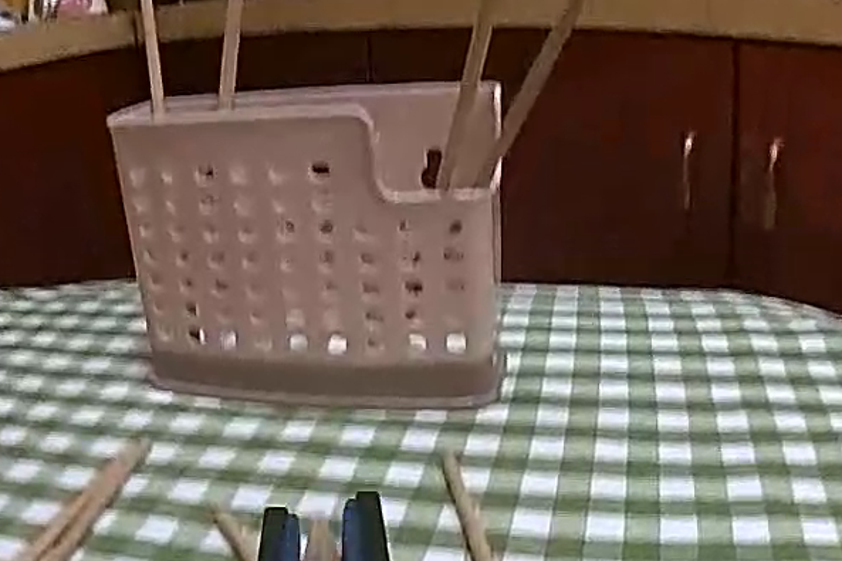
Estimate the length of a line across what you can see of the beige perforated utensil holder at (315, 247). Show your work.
Actual size ≈ 17.8 cm
Edge pixels: (134, 256), (498, 242)
Size in pixels = √((498 - 134)² + (256 - 242)²) = 364 px
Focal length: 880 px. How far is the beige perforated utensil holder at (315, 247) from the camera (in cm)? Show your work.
Distance = focal length · actual size / size in pixels = 880 · 17.8 / 364 = 43.0 cm
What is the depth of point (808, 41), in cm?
53.6
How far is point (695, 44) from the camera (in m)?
0.608
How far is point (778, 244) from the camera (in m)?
0.620
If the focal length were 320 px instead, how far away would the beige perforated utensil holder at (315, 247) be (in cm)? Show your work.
Distance = focal length · actual size / size in pixels = 320 · 17.8 / 364 = 15.6 cm
